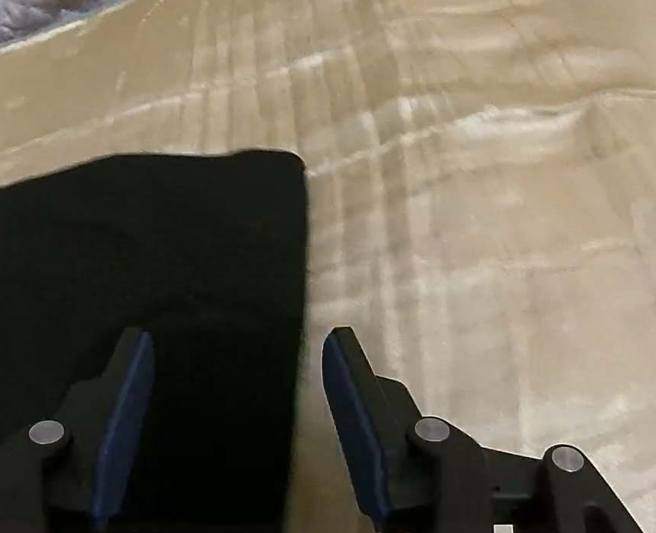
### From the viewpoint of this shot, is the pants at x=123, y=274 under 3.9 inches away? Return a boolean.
False

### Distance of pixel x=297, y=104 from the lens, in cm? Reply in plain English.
The distance from the camera to pixel x=297, y=104 is 21.4 centimetres.

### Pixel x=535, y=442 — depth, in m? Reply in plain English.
The estimated depth of pixel x=535, y=442 from the camera is 0.113 metres.

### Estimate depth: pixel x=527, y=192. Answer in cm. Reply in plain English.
From the lens, pixel x=527, y=192 is about 15.6 centimetres away.

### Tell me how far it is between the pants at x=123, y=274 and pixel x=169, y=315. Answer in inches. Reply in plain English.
The pants at x=123, y=274 and pixel x=169, y=315 are 1.0 inches apart.

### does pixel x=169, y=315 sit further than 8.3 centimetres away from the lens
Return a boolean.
True

